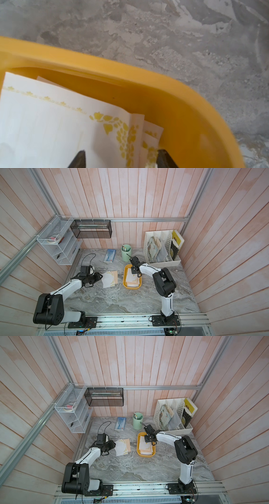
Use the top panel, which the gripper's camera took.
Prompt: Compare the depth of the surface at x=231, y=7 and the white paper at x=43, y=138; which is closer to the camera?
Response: The white paper at x=43, y=138 is nearer.

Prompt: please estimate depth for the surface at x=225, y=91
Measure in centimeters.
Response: Maybe 13.7 centimeters.

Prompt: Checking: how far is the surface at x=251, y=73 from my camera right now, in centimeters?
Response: Around 13.9 centimeters.

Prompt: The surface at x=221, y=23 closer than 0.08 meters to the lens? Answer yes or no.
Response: no

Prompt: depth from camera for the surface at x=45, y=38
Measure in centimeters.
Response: It's roughly 12.2 centimeters from the lens.

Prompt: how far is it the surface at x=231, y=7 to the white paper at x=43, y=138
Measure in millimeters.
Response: It's about 177 millimeters.

